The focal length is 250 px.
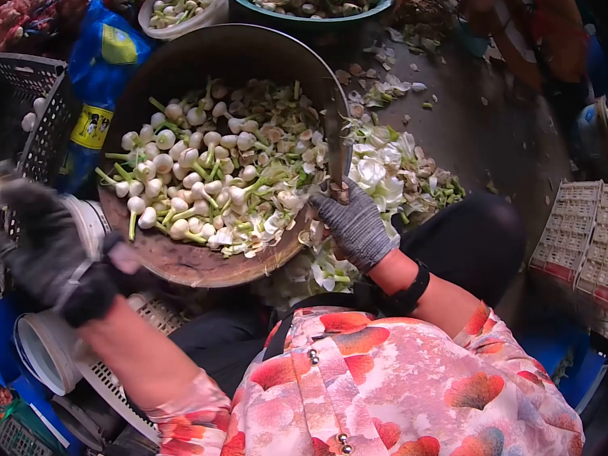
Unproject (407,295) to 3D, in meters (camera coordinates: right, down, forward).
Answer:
(0.131, 0.084, 0.285)

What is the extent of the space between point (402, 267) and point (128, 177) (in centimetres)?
65.2

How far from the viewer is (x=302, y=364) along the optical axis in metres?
0.221

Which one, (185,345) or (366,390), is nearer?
(366,390)

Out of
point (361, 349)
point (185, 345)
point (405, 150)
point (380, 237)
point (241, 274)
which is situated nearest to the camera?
point (361, 349)

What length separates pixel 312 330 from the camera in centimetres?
30.8

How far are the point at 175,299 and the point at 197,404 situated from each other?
22.08 inches

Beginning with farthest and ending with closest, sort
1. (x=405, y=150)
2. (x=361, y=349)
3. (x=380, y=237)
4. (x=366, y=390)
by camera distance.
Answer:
(x=405, y=150) > (x=380, y=237) > (x=361, y=349) > (x=366, y=390)

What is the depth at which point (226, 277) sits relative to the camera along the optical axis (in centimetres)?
50.7

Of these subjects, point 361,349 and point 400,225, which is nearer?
point 361,349

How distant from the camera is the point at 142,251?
0.515 meters

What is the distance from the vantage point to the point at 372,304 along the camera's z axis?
0.321 metres

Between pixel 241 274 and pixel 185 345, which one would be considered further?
pixel 241 274

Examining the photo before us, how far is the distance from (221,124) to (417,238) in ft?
1.962

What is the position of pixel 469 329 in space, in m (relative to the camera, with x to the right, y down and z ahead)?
(0.221, 0.131, 0.251)

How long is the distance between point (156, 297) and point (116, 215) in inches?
12.20

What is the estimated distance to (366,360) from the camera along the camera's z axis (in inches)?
8.10

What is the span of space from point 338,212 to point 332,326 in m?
0.148

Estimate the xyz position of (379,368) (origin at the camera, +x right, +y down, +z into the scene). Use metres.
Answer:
(0.072, 0.128, 0.193)

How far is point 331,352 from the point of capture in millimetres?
227

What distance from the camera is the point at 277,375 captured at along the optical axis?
218mm

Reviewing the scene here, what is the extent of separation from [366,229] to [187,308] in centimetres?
65.4

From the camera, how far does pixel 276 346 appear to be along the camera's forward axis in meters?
0.307
